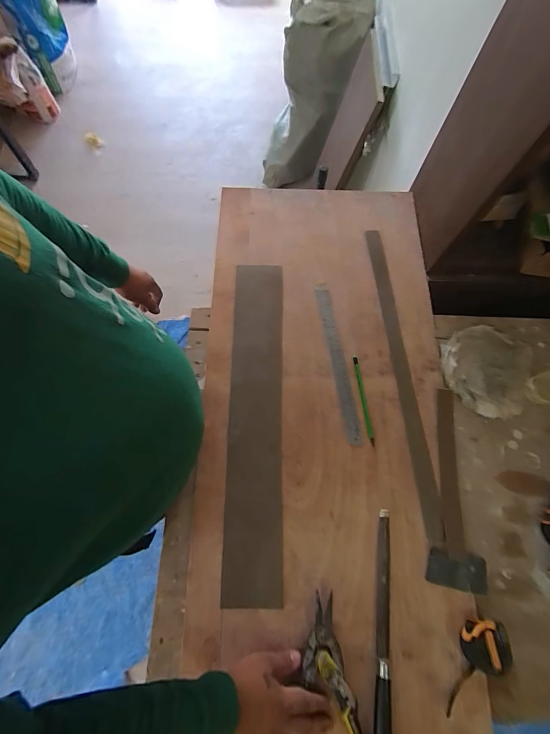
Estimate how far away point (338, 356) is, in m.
0.607
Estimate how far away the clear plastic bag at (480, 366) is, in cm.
60.5
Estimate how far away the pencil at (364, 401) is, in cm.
58.4
